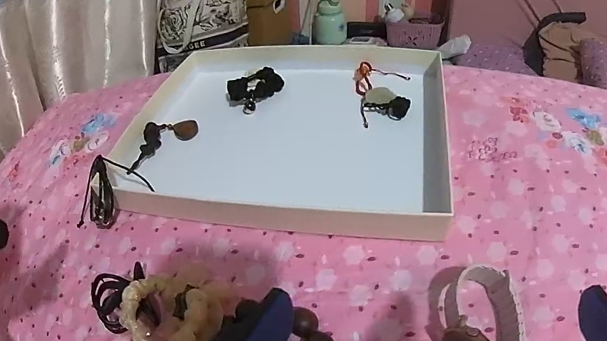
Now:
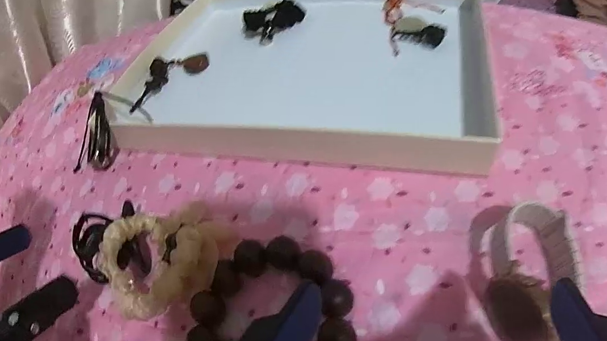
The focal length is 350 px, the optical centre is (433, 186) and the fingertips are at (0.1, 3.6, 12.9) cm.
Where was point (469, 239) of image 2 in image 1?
[428, 296]
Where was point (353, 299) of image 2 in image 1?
out of view
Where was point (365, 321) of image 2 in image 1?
out of view
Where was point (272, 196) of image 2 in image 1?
[263, 261]
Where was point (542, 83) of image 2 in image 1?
[496, 150]
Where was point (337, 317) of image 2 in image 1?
out of view
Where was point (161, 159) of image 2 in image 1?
[162, 223]
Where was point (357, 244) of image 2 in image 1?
[336, 302]
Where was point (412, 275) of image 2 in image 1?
[382, 327]
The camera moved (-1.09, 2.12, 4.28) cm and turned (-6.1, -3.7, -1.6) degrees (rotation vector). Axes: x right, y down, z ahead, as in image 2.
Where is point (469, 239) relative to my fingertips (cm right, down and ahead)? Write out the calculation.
Same point in image 1: (428, 296)
Lens distortion: small
Corrected for the turn = (428, 296) rotated by (6.1, 3.7, 1.6) degrees = (448, 256)
Shift in x = 448 - 469 = -21 px
Pixels from centre = 448 - 433 = 15 px
Depth = (focal length × move right - pixels from centre × move ahead) / shift = (350 × (-1.09) - 15 × 4.28) / (-21) = (-381.5 - 64.2) / (-21) = -445.7 / (-21) = 21.2 cm
Right of the camera = (x - centre x) × depth / focal length = (469 - 433) × 21.2 / 350 = 2.2 cm
Down from the camera = (y - centre y) × depth / focal length = (239 - 186) × 21.2 / 350 = 3.2 cm
From the fingertips = (right, down, depth) - fingertips = (2.2, 3.2, 21.2) - (0.1, 3.6, 12.9) = (2.1, -0.4, 8.3) cm
Between the fingers? no
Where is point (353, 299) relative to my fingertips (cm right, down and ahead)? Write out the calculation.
Same point in image 1: out of view, so can't triangulate
Depth by eye ≈ 16.7 cm
Right of the camera ≈ -4.1 cm
Down from the camera ≈ 5.7 cm
From the fingertips = (right, down, depth) - fingertips = (-4.1, 5.7, 16.7) - (0.1, 3.6, 12.9) = (-4.2, 2.1, 3.8) cm
Between the fingers? no
